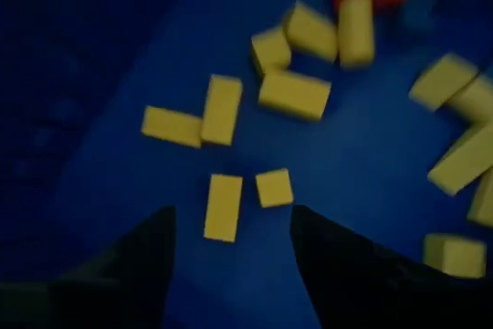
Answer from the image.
If the yellow block located at column 225, row 88 is dragged toward the yellow cylinder located at column 357, row 42, which side of the yellow block located at column 225, row 88 trails, right or left? Answer: Left
To help someone find the yellow block located at column 225, row 88, should I tell them to look left of the yellow cylinder located at column 357, row 42 in the image? Answer: Yes
